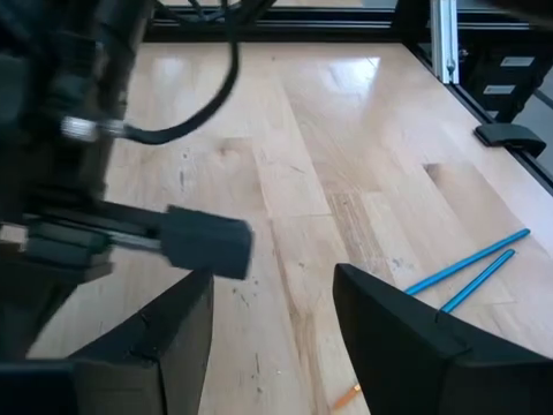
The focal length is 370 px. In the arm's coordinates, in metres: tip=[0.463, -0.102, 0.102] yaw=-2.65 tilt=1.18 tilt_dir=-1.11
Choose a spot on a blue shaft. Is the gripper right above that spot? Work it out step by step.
Blue shaft: at (522, 234)
Going straight down, the gripper lands at: (245, 407)
Offset right in the image ≈ 0.197 m
Offset up in the image ≈ 0.114 m
Image right, in the arm's axes = (cos(yaw), sin(yaw)) = (cos(-2.65), sin(-2.65)) = (-0.882, -0.472)
Image up, in the arm's axes = (-sin(yaw), cos(yaw)) = (0.472, -0.882)
Move = offset right × image right + offset up × image up = 0.197 × (-0.882, -0.472) + 0.114 × (0.472, -0.882) = (-0.120, -0.194) m
New position = tip + move = (0.463, -0.102) + (-0.120, -0.194) = (0.343, -0.296) m
Distance to move = √((-0.120)² + (-0.194)²) = 0.228 m
Lined up (within 0.02 m)? 0.228 ≥ 0.02, so no
